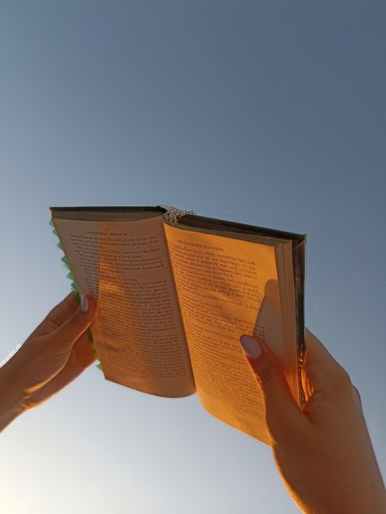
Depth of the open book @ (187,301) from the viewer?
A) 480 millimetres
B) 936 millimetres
A
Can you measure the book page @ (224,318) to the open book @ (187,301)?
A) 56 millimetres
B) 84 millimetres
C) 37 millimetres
C
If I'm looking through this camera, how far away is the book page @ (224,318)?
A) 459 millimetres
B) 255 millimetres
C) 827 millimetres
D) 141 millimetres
A
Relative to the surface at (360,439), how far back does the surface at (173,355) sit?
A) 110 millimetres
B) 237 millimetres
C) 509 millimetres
A
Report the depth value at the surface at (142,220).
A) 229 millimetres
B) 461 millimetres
B
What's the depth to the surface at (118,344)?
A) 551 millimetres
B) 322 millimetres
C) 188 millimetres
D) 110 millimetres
A
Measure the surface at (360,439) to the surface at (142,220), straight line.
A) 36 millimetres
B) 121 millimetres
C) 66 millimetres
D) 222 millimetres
D
